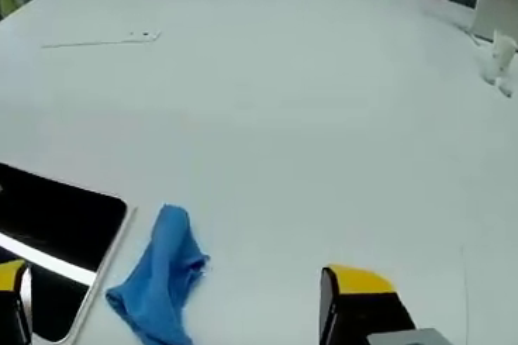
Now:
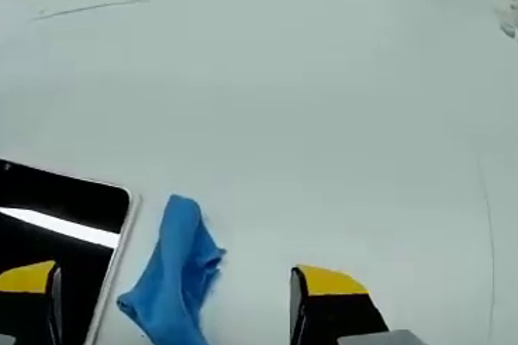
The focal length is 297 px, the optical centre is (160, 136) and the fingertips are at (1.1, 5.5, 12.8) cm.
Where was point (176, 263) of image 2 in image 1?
[165, 264]
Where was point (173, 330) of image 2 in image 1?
[158, 322]
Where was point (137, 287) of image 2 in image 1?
[127, 282]
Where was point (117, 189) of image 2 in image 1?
[115, 199]
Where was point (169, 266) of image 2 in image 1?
[158, 266]
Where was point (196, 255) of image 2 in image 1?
[182, 258]
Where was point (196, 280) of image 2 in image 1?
[180, 280]
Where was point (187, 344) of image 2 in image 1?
[171, 335]
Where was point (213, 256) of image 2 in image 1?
[196, 260]
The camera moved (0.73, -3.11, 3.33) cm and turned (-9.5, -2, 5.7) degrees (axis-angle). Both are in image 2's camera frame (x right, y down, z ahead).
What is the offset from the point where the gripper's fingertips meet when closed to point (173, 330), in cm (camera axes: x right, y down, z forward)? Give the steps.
Match in image 1: (158, 322)
Lens distortion: too large to triangulate
Depth ~ 16.5 cm
Right of the camera ~ 0.9 cm
Down from the camera ~ 12.7 cm
From the fingertips = (right, down, depth) - fingertips = (0.9, 12.7, 16.5) - (1.1, 5.5, 12.8) = (-0.2, 7.2, 3.7) cm
Would the fingertips close on that exact spot? no
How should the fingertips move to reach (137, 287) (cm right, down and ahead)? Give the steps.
Match in image 1: (127, 282)
Lens distortion: significant, but it mostly cancels in the depth
Without the rotation = (127, 282) rotated by (9.5, 2, -5.7) degrees = (151, 227)
Parallax in y = 227 - 287 = -60 px
Pixels from centre = 227 - 136 = 91 px
Depth = (focal length * move down - pixels from centre * move ahead) / parallax = (297 * (-3.11) - 91 * 3.33) / (-60) = (-923.67 - 303.03) / (-60) = -1226.7 / (-60) = 20.4 cm
Right of the camera ~ -1.8 cm
Down from the camera ~ 11.4 cm
From the fingertips = (right, down, depth) - fingertips = (-1.8, 11.4, 20.4) - (1.1, 5.5, 12.8) = (-2.9, 5.9, 7.6) cm
Would the fingertips close on that exact spot? no
